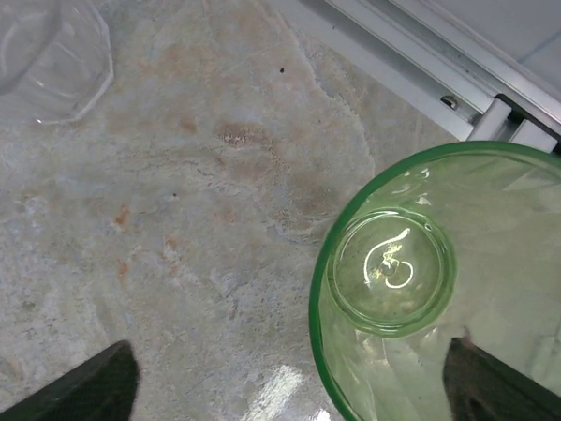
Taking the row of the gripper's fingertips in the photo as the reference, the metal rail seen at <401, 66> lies above it.
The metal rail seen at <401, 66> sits 16.1 centimetres from the gripper's fingertips.
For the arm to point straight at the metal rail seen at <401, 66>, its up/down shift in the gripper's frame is 6.4 centimetres up.
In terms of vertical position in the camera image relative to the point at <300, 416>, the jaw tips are further up.
